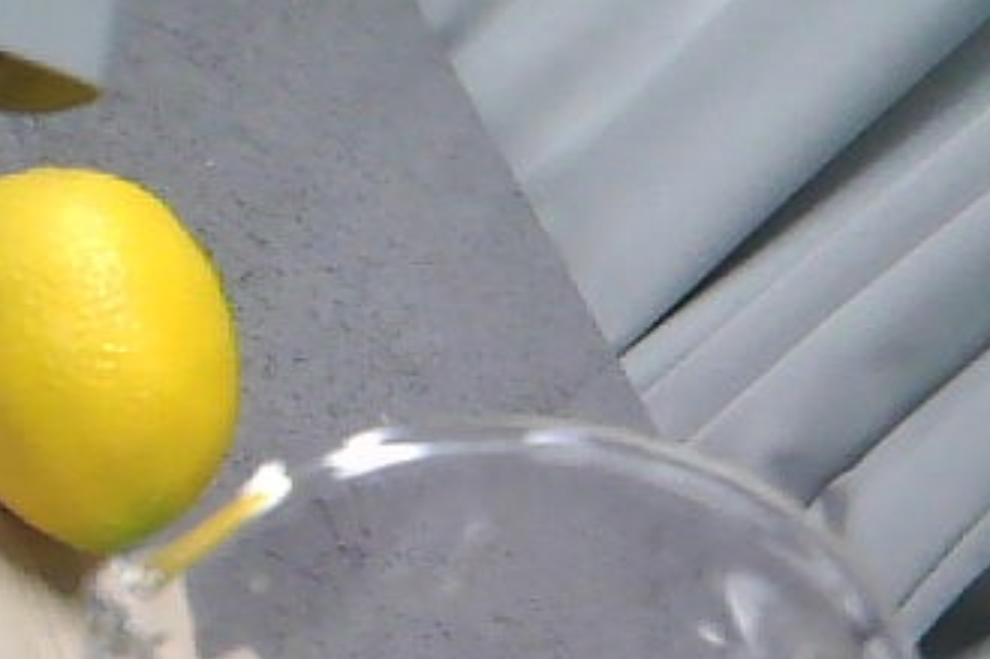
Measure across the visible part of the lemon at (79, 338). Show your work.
Actual span ≈ 8.1 cm
Edge pixels: (0, 179), (170, 519)
Apparent span = √((170 − 0)² + (519 − 179)²) = 380 px
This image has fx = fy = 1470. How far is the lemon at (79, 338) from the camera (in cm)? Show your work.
Distance = focal length × actual span ÷ apparent span = 1470 × 8.1 ÷ 380 = 31.3 cm
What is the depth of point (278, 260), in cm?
51.7
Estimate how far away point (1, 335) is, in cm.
29.8
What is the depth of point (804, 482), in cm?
63.5
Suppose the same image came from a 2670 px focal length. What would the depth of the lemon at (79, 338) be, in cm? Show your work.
Distance = focal length × actual span ÷ apparent span = 2670 × 8.1 ÷ 380 = 56.9 cm
